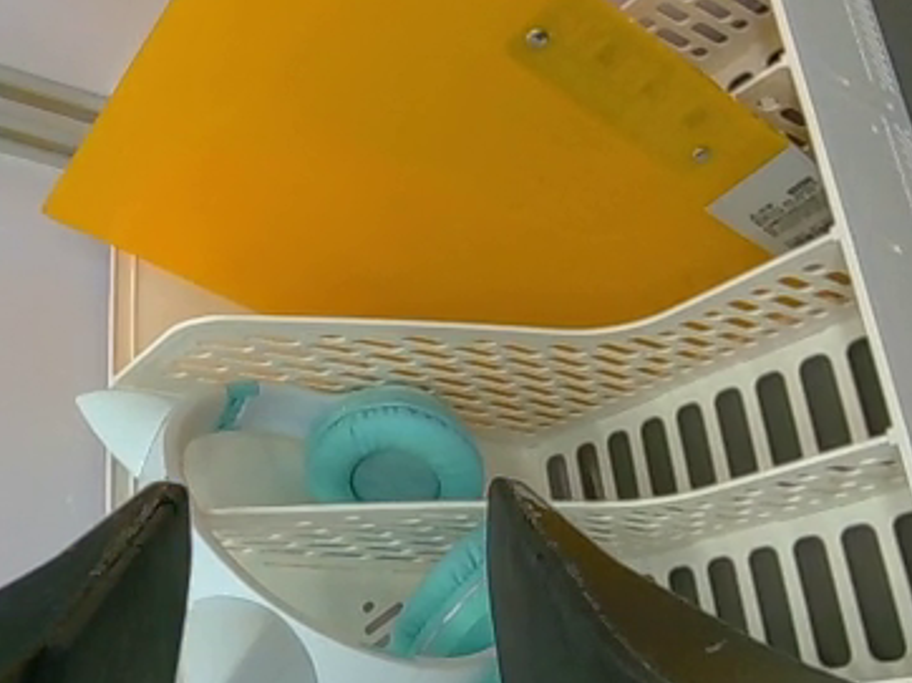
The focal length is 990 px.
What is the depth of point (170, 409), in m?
0.42
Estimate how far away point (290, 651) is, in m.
0.34
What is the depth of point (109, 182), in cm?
43.9
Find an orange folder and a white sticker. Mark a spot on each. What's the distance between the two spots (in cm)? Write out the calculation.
Orange folder: at (379, 112), depth ≈ 38.8 cm
White sticker: at (777, 210), depth ≈ 40.4 cm
Offset across the image ≈ 16.9 cm
Depth offset = 40.4 - 38.8 = 1.6 cm
Straight-line distance = sqrt(offset across the image^2 + depth offset^2) = sqrt(16.9^2 + 1.6^2) = 17.0 cm
